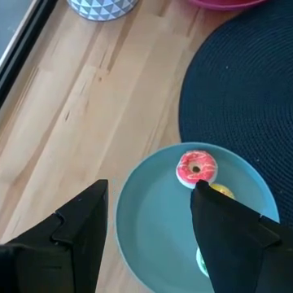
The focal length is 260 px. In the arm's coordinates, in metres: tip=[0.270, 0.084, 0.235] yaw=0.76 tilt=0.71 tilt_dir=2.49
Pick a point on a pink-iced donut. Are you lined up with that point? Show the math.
Pink-iced donut: at (196, 167)
Spot straight below the gripper: (164, 228)
Error right in the picture ≈ 0.043 m
Error up in the picture ≈ 0.068 m
Picture right, in the arm's axes = (cos(yaw), sin(yaw)) = (cos(0.76), sin(0.76)) = (0.725, 0.689)
Picture up, in the arm's axes = (-sin(yaw), cos(yaw)) = (-0.689, 0.725)
Move = error right × picture right + error up × picture up = 0.043 × (0.725, 0.689) + 0.068 × (-0.689, 0.725) = (-0.016, 0.079) m
Target = tip + move = (0.270, 0.084) + (-0.016, 0.079) = (0.254, 0.163) m
Length of the move = √((-0.016)² + 0.079²) = 0.081 m
Lined up (within 0.02 m)? 0.081 ≥ 0.02, so no
